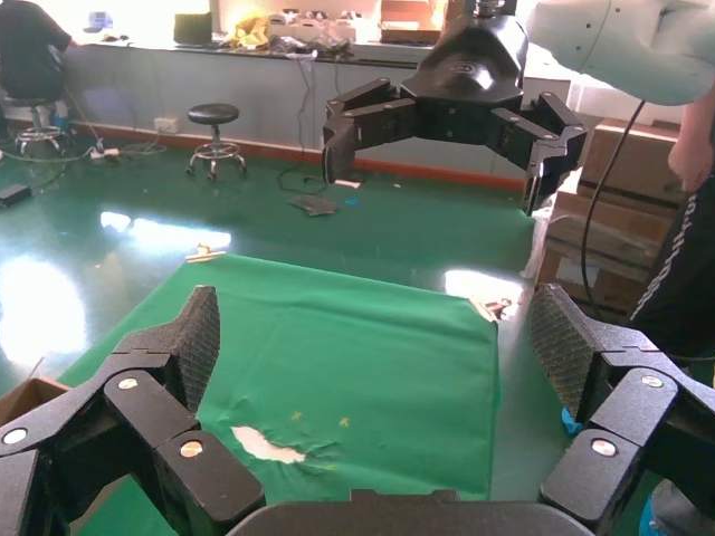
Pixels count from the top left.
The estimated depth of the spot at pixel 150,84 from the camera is 11.4 feet.
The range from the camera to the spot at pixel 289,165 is 11.1 feet.
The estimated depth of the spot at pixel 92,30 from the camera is 11.2 feet.
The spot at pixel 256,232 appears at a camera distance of 8.5 feet.
